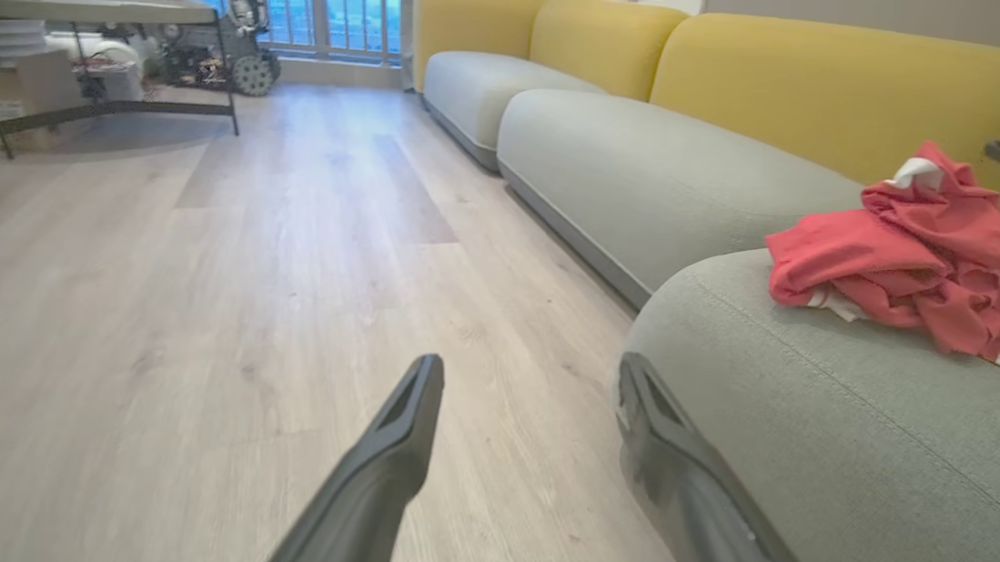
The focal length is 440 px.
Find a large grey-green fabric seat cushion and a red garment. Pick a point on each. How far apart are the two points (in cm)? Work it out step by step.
Large grey-green fabric seat cushion: at (928, 465), depth ~ 31.7 cm
Red garment: at (907, 255), depth ~ 37.1 cm
Difference across the image ~ 16.5 cm
Depth difference = 37.1 - 31.7 = 5.4 cm
Straight-line distance = sqrt(difference across the image**2 + depth difference**2) = sqrt(16.5**2 + 5.4**2) = 17.4 cm
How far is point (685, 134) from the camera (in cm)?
113.6
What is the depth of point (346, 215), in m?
1.320
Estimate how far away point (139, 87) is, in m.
1.946
